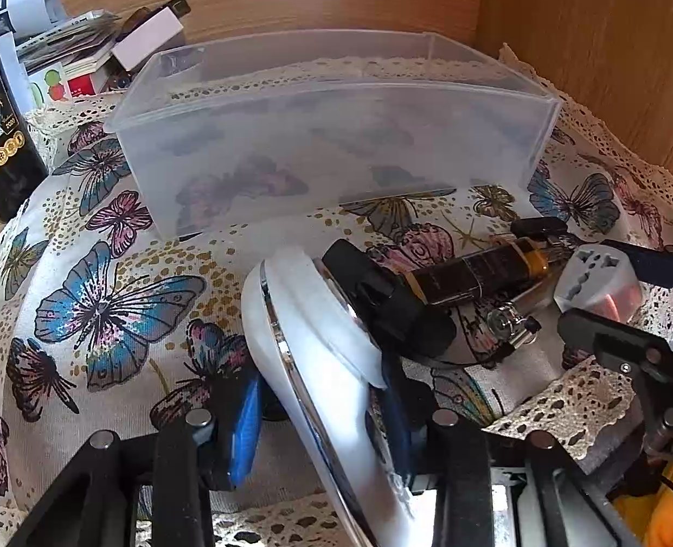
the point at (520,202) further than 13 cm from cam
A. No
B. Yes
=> B. Yes
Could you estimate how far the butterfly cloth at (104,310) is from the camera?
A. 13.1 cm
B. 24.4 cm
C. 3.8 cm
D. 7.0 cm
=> A. 13.1 cm
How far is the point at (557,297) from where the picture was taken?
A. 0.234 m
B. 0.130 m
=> B. 0.130 m
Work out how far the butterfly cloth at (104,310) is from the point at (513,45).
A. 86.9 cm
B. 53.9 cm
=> B. 53.9 cm
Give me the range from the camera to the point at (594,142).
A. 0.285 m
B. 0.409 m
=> A. 0.285 m
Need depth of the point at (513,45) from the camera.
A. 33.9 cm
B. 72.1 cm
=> A. 33.9 cm
